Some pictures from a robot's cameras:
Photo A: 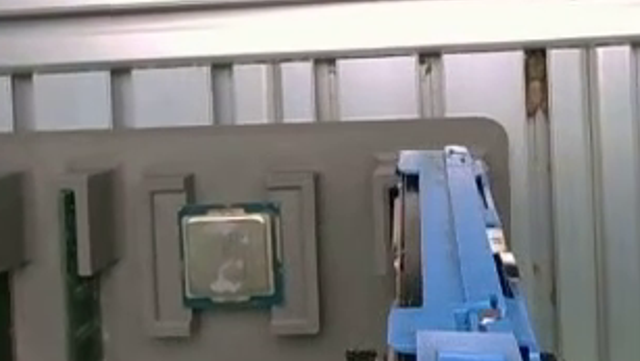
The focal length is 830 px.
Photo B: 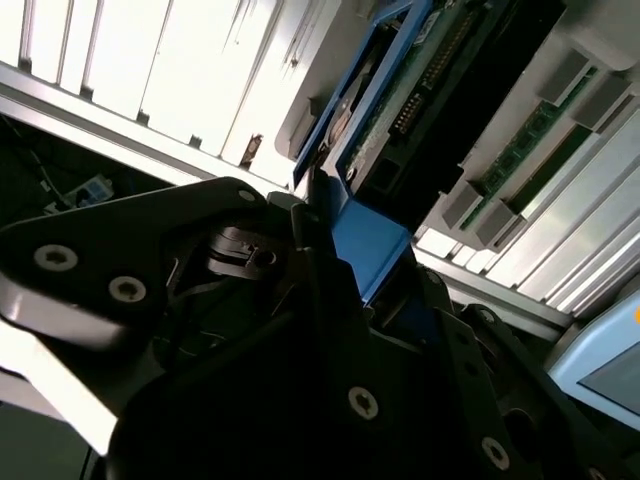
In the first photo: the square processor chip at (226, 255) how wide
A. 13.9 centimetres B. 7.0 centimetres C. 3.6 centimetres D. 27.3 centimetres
C
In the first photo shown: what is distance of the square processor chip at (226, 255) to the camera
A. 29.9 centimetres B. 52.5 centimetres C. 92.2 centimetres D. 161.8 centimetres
A
